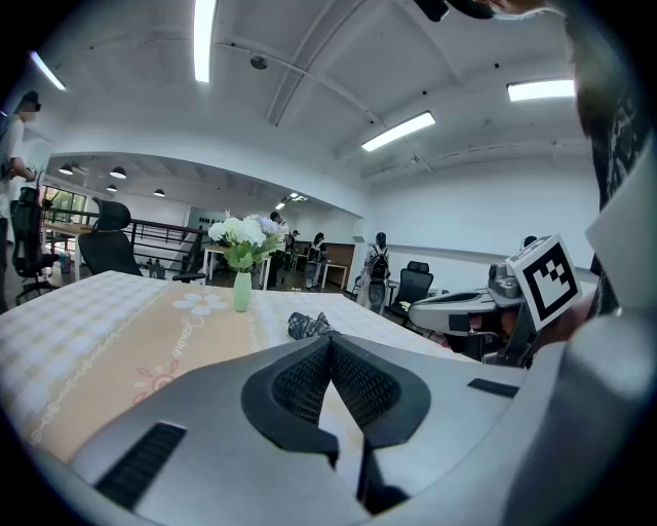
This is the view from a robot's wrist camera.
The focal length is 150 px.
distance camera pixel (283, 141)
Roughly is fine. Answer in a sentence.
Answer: The distance from the camera to pixel (283, 141) is 2.3 m.
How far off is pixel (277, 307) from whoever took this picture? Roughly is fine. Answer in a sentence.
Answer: The z-distance from the camera to pixel (277, 307) is 0.5 m.
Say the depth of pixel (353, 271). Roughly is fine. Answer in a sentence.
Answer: The camera's distance to pixel (353, 271) comes out to 3.6 m.
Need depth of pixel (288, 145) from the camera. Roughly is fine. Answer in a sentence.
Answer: From where the picture was taken, pixel (288, 145) is about 2.4 m away.
